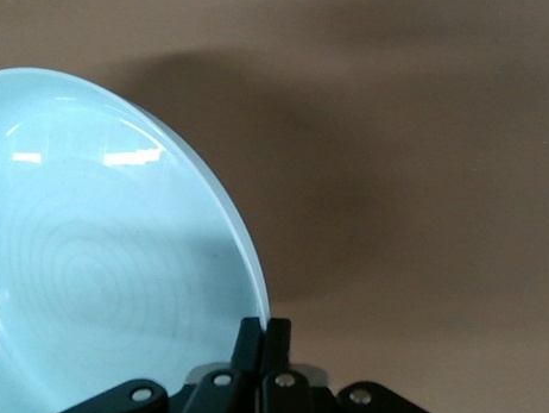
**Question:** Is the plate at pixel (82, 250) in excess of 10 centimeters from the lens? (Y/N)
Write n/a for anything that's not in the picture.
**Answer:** Y

